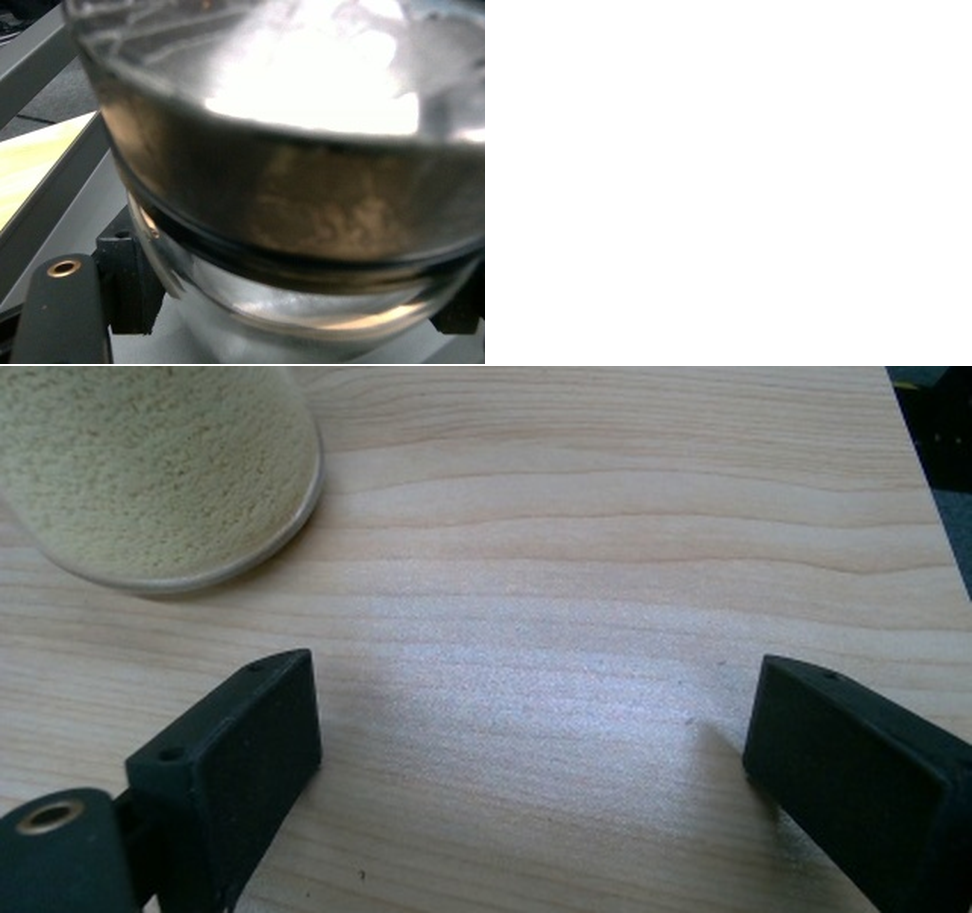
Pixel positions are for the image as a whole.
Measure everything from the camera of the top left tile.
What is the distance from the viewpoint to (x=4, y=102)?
0.110m

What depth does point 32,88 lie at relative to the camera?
4.35 inches

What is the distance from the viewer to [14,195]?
29.9 cm

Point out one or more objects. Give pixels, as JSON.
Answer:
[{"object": "jar", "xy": [320, 152]}]

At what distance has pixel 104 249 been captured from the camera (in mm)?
77

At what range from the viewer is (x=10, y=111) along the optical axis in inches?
4.07

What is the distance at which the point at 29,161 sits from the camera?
1.058ft

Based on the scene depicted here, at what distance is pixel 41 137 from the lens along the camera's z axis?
342 millimetres
